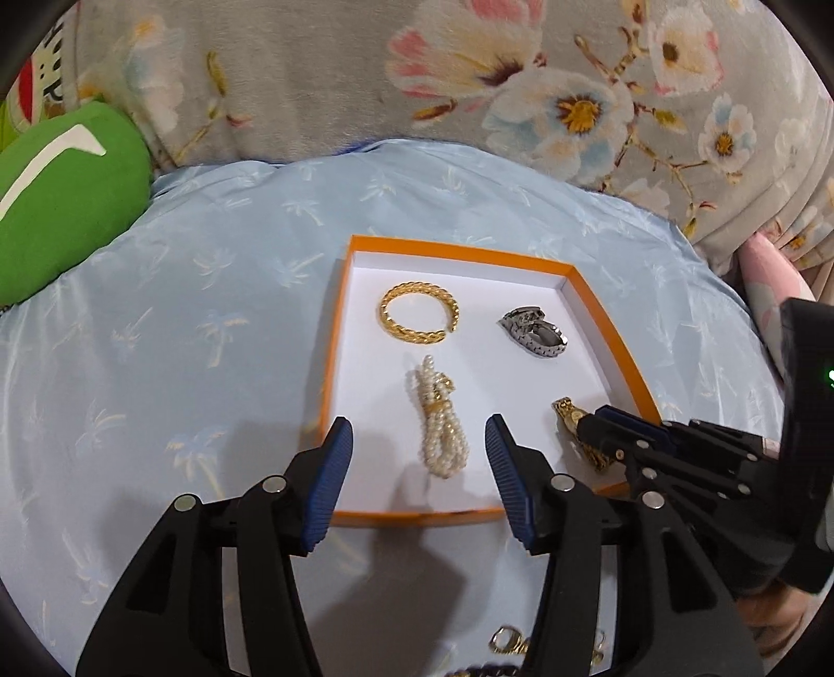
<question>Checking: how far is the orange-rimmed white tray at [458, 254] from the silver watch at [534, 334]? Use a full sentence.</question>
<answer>The actual distance between the orange-rimmed white tray at [458, 254] and the silver watch at [534, 334] is close to 0.091 meters.</answer>
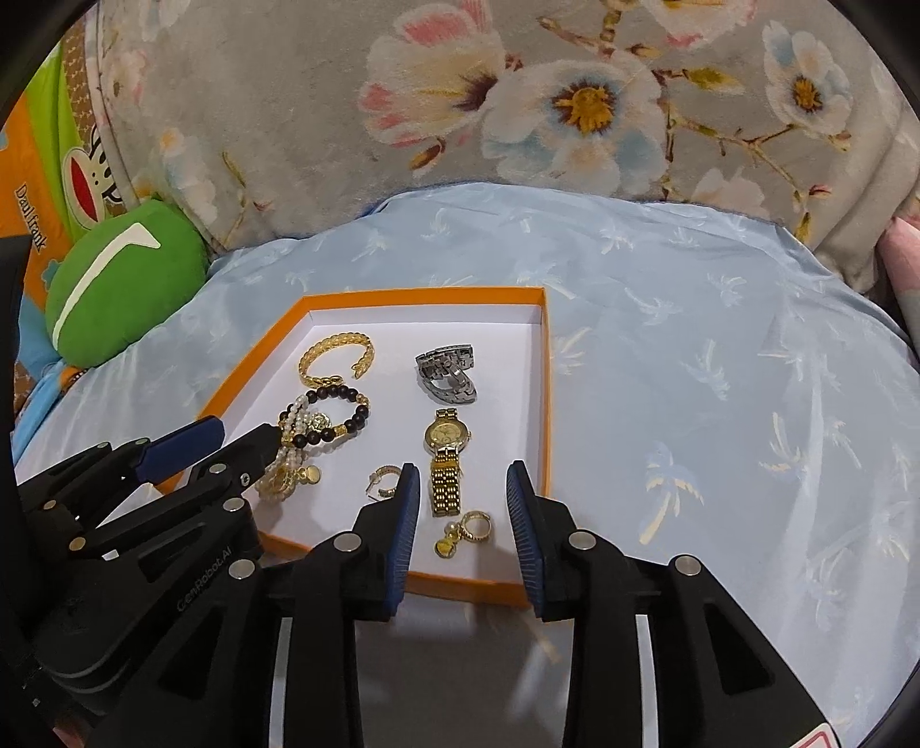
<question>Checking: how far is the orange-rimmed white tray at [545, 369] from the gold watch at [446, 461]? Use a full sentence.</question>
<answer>The actual distance between the orange-rimmed white tray at [545, 369] and the gold watch at [446, 461] is close to 0.072 meters.</answer>
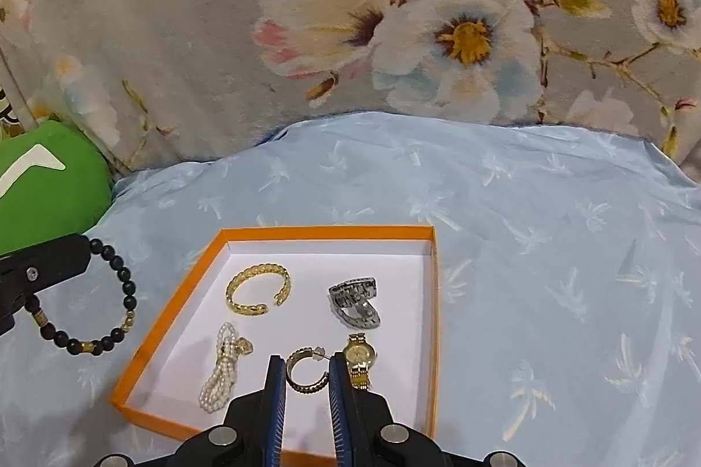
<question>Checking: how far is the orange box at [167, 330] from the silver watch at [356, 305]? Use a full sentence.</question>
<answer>The actual distance between the orange box at [167, 330] and the silver watch at [356, 305] is close to 0.152 meters.</answer>
